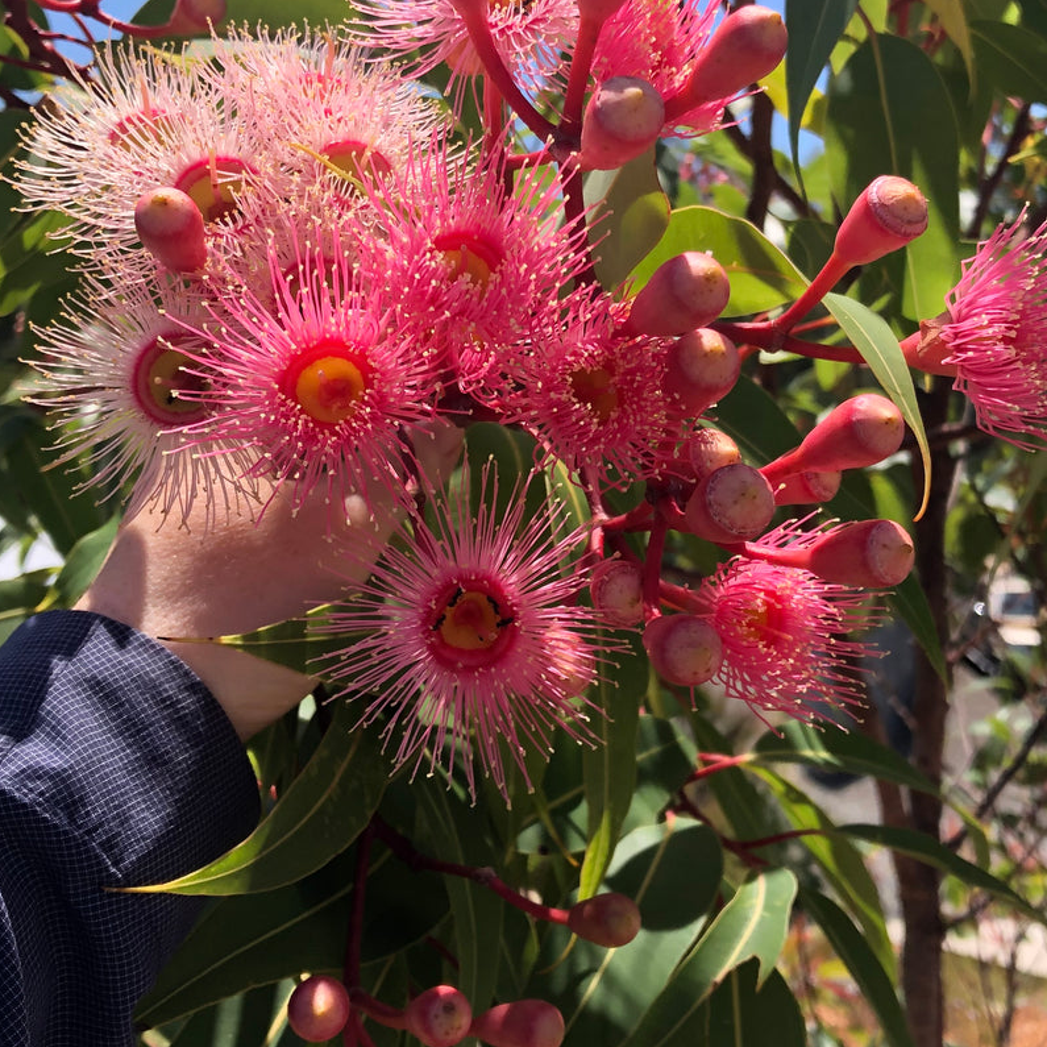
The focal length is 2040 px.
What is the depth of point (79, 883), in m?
0.608
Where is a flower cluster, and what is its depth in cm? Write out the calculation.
Pixel: (501, 316)
Opposite edges: (84, 84), (910, 563)
Span in the image = sqrt((910 - 84)**2 + (563 - 84)**2) = 955 px
True span ~ 27.9 cm
Depth = focal length * true span / span in the image = 2040 * 27.9 / 955 = 59.6 cm
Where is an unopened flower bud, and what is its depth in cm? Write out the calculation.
Pixel: (844, 437)
Opposite edges: (765, 476), (901, 412)
Span in the image = sqrt((901 - 765)**2 + (476 - 412)**2) = 150 px
True span ~ 4.2 cm
Depth = focal length * true span / span in the image = 2040 * 4.2 / 150 = 57.1 cm
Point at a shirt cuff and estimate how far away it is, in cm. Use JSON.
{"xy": [98, 743], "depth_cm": 61.4}
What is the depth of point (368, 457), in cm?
57.9
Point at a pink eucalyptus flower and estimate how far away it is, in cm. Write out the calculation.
Pixel: (468, 636)
Opposite edges: (399, 760), (541, 512)
Span in the image = sqrt((541 - 399)**2 + (760 - 512)**2) = 286 px
True span ~ 8.4 cm
Depth = focal length * true span / span in the image = 2040 * 8.4 / 286 = 59.9 cm
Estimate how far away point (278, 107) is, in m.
0.610
